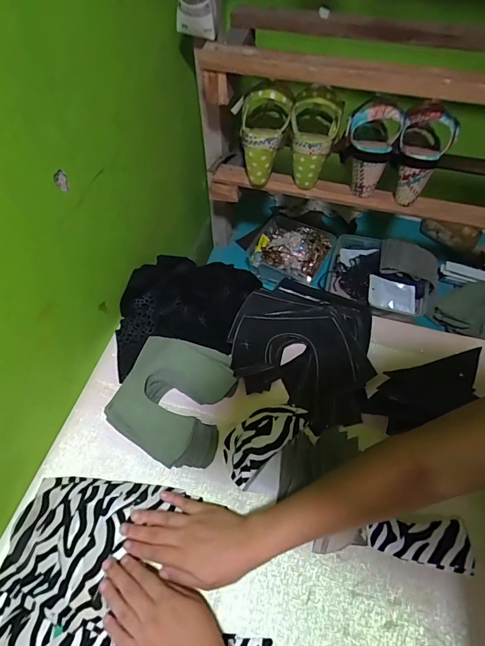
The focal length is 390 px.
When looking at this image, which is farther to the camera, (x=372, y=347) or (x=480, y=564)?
(x=372, y=347)

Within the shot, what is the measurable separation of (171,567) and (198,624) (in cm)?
6.4

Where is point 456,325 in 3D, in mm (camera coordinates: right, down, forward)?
(439, 6, 794)

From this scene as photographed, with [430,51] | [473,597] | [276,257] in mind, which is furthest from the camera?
[276,257]

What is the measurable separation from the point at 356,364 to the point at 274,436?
0.170 meters

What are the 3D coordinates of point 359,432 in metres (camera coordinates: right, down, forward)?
(0.166, 0.156, 0.550)

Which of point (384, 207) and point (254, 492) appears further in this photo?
point (384, 207)

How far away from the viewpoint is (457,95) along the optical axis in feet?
1.704

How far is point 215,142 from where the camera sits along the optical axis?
0.755 m

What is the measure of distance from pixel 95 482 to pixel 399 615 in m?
0.399

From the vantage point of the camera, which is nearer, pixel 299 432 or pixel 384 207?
pixel 299 432

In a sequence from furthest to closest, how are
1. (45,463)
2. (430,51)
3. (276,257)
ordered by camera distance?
(276,257), (430,51), (45,463)

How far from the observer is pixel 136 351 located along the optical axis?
61.5 centimetres

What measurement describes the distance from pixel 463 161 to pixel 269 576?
78.1 centimetres

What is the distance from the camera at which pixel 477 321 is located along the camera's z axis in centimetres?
80.2

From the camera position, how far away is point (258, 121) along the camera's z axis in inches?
30.20

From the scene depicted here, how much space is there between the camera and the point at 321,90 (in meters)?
0.571

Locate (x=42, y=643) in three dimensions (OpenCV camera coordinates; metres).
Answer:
(-0.212, 0.340, 0.411)

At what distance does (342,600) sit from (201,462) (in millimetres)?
228

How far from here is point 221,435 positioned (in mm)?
551

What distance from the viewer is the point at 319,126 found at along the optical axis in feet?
2.543

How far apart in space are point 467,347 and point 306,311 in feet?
0.869

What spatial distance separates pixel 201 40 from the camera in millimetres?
585
